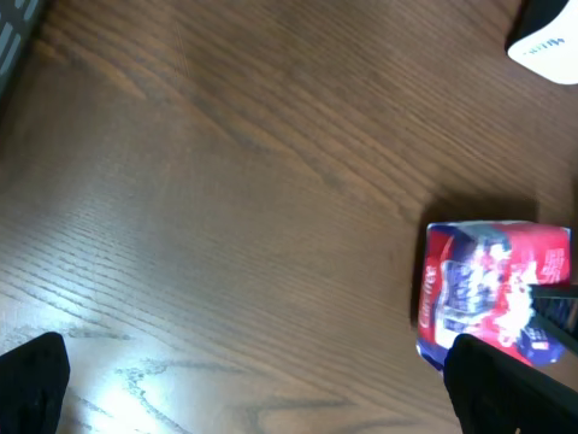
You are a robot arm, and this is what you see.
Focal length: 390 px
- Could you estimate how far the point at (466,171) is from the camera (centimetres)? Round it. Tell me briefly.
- The distance from the camera to the point at (466,171) is 39 cm.
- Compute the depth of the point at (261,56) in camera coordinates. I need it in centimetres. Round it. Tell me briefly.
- From where the picture was taken, the point at (261,56) is about 32 cm away.
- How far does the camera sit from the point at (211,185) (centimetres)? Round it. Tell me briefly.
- In this image, the depth of the point at (211,185) is roughly 32 cm.
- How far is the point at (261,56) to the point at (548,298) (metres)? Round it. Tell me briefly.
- From the point at (261,56) to the point at (548,298) it is 0.32 m.
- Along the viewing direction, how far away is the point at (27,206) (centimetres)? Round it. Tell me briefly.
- The z-distance from the camera to the point at (27,206) is 27 cm.
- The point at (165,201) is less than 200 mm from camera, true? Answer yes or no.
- No
